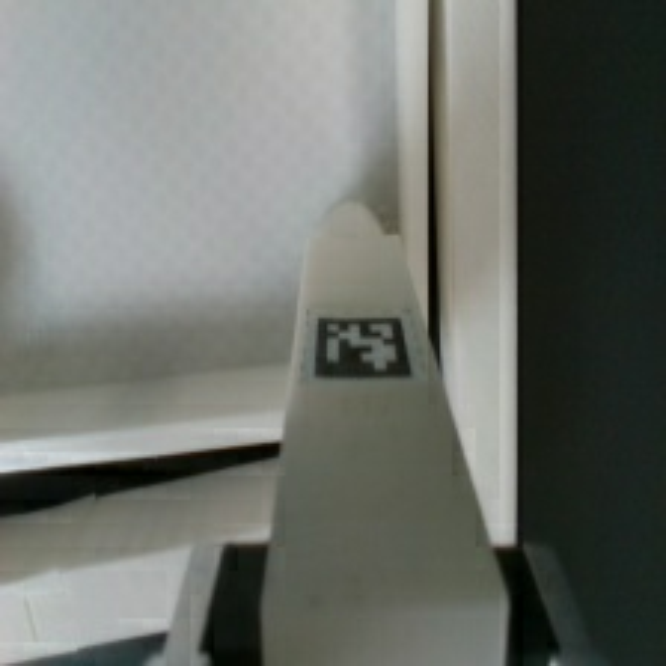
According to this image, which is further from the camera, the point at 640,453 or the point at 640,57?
the point at 640,453

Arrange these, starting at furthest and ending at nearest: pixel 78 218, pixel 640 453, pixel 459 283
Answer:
1. pixel 640 453
2. pixel 78 218
3. pixel 459 283

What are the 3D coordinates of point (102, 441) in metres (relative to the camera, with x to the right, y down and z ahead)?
(-0.093, 0.025, 0.186)

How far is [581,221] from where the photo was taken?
0.18 metres

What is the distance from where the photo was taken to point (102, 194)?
7.07 inches

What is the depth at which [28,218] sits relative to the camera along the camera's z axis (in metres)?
0.18

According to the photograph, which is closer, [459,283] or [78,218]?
[459,283]

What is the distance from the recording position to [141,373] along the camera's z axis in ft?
0.64

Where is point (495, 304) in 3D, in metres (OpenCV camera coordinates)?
(0.054, -0.004, 0.162)

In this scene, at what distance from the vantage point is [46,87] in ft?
0.56

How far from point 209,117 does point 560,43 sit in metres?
0.13

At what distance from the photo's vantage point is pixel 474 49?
14.5 centimetres

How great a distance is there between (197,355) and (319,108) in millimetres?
75

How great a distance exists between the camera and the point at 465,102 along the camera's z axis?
14.8 centimetres

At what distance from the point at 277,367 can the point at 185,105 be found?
6.6 centimetres

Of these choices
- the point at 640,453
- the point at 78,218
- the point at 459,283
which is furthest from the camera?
the point at 640,453

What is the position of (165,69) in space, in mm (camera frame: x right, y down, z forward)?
(-63, -53, 171)

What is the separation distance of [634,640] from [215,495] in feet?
0.65

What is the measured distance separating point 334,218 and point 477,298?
5.5 centimetres

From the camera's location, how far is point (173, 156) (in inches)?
6.97

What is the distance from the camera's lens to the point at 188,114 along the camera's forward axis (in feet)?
0.57

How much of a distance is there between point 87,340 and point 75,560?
4.9 centimetres

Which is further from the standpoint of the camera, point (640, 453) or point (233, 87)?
point (640, 453)
